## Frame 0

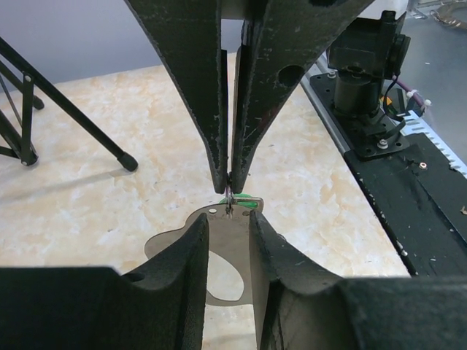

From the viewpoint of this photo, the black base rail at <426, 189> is 14.2 in away.
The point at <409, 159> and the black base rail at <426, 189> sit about 1.9 in from each other.
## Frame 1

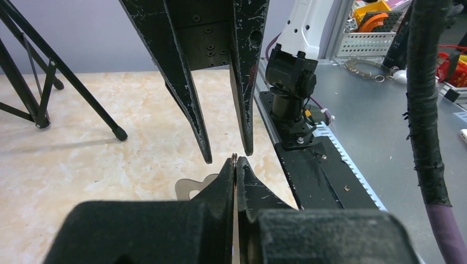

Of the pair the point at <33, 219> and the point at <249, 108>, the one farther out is the point at <33, 219>.
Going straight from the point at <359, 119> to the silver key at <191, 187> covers 15.8 in.
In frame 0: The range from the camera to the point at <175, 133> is 18.9 in.
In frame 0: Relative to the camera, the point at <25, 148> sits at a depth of 16.5 in.
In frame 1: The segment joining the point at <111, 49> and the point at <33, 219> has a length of 19.5 in.
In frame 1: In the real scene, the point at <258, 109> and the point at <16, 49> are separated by 25.7 in, point to point.
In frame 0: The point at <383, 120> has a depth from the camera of 17.4 in.
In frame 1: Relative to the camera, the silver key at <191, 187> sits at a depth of 14.7 in.
